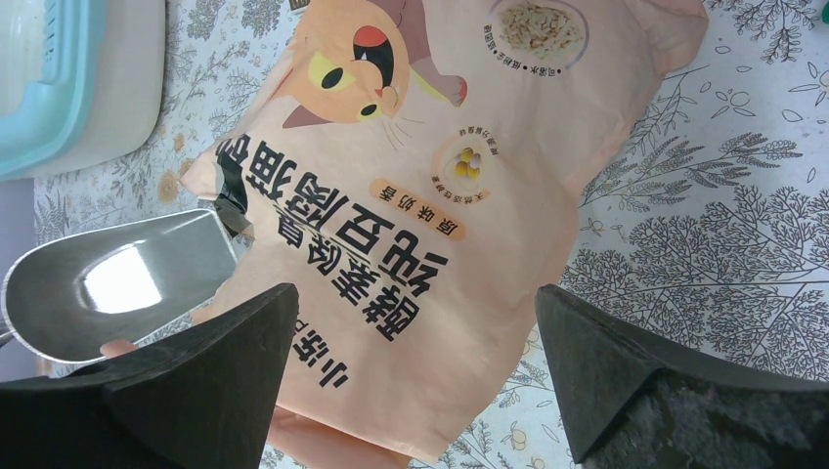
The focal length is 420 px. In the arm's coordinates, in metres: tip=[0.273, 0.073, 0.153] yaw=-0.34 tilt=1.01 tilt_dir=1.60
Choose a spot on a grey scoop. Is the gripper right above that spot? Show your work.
Grey scoop: pixel (96, 288)
Where the gripper would land: (462, 284)
Error right in the picture ~ -0.251 m
Error up in the picture ~ -0.008 m
Picture right, in the arm's axes = (cos(yaw), sin(yaw)) = (cos(-0.34), sin(-0.34)) = (0.943, -0.333)
Picture up, in the arm's axes = (-sin(yaw), cos(yaw)) = (0.333, 0.943)
Move = error right * picture right + error up * picture up = -0.251 * (0.943, -0.333) + (-0.008) * (0.333, 0.943) = (-0.239, 0.076) m
Goal = tip + move = (0.273, 0.073) + (-0.239, 0.076) = (0.034, 0.149) m
Length of the move = sqrt((-0.239)**2 + 0.076**2) = 0.251 m
Lined up (within 0.02 m)? 0.251 >= 0.02, so no
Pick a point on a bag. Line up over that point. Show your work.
Bag: pixel (444, 111)
Where the gripper would land: (462, 284)
Error right in the picture ~ -0.018 m
Error up in the picture ~ 0.084 m
Picture right, in the arm's axes = (cos(yaw), sin(yaw)) = (cos(-0.34), sin(-0.34)) = (0.943, -0.333)
Picture up, in the arm's axes = (-sin(yaw), cos(yaw)) = (0.333, 0.943)
Move = error right * picture right + error up * picture up = -0.018 * (0.943, -0.333) + 0.084 * (0.333, 0.943) = (0.011, 0.085) m
Goal = tip + move = (0.273, 0.073) + (0.011, 0.085) = (0.284, 0.158) m
Length of the move = sqrt(0.011**2 + 0.085**2) = 0.086 m
Lined up before moving (within 0.02 m)? 0.086 >= 0.02, so no
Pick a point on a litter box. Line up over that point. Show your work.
Litter box: pixel (81, 46)
Where the gripper would land: (462, 284)
Error right in the picture ~ -0.389 m
Error up in the picture ~ 0.210 m
Picture right, in the arm's axes = (cos(yaw), sin(yaw)) = (cos(-0.34), sin(-0.34)) = (0.943, -0.333)
Picture up, in the arm's axes = (-sin(yaw), cos(yaw)) = (0.333, 0.943)
Move = error right * picture right + error up * picture up = -0.389 * (0.943, -0.333) + 0.210 * (0.333, 0.943) = (-0.297, 0.328) m
Goal = tip + move = (0.273, 0.073) + (-0.297, 0.328) = (-0.024, 0.401) m
Length of the move = sqrt((-0.297)**2 + 0.328**2) = 0.442 m
Lined up before moving (within 0.02 m)? 0.442 >= 0.02, so no
